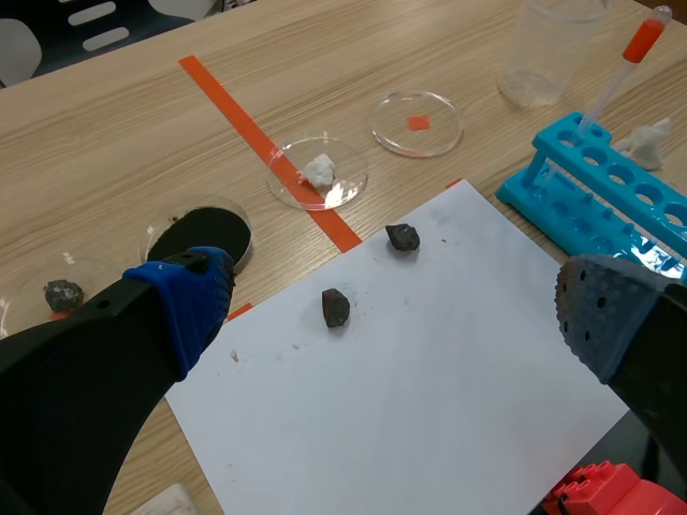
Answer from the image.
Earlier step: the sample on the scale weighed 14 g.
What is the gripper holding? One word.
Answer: Nothing
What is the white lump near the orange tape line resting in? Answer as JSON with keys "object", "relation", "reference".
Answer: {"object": "white lump", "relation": "in", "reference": "clear round dish"}
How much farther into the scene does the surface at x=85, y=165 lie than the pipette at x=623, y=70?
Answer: 12.4 centimetres.
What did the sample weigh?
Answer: 14 g
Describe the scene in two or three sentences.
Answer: A wooden table holds a white sheet, several clear round dishes, dark and white lumps, and a blue rack. Strips of orange tape mark the table, and a clear cup stands near the rack. Two dark gripper fingers with blue pads reach in from the sides.
